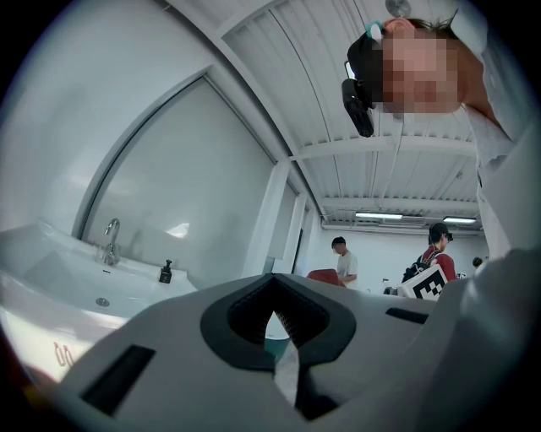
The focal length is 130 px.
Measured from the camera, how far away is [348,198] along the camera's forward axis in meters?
3.009

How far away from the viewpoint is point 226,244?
1.322m

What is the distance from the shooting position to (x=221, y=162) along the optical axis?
1236 millimetres

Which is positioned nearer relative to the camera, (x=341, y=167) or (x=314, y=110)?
(x=314, y=110)

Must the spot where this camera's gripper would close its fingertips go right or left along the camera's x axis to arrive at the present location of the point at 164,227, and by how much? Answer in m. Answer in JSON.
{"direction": "left", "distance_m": 0.826}

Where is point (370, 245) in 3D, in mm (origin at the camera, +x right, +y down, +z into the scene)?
(3284, 1017, 3538)

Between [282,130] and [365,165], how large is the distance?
162.1cm

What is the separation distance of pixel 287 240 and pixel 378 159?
7.507ft

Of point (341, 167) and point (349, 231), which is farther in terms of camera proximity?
point (349, 231)

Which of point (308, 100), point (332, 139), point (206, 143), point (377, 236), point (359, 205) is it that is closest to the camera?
point (206, 143)

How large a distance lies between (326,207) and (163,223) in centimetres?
393.5

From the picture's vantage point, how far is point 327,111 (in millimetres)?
1340

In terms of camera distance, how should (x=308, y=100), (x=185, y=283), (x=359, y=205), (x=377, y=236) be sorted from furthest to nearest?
(x=377, y=236)
(x=359, y=205)
(x=308, y=100)
(x=185, y=283)

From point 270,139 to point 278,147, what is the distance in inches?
7.12

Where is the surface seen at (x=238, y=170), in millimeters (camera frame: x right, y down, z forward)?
(-385, -520, 1443)

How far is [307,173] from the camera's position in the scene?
7.697 feet

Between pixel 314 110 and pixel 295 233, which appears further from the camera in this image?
pixel 295 233

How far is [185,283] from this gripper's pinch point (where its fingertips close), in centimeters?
95.9

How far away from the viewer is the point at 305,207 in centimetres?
348.0

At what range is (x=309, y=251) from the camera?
333.2cm

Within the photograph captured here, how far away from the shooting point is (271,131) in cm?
161.4

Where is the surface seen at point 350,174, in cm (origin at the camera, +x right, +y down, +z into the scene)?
(159.3, -81.6, 227.1)

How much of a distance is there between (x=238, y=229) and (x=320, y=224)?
3.525 meters

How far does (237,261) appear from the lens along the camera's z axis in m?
1.461

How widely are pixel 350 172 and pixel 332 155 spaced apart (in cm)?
57.1

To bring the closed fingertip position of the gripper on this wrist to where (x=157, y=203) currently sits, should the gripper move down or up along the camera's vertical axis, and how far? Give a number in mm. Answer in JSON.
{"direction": "up", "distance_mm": 134}

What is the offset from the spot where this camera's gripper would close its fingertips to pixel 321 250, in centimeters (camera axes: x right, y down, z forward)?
(176.0, 120.6, 411.4)
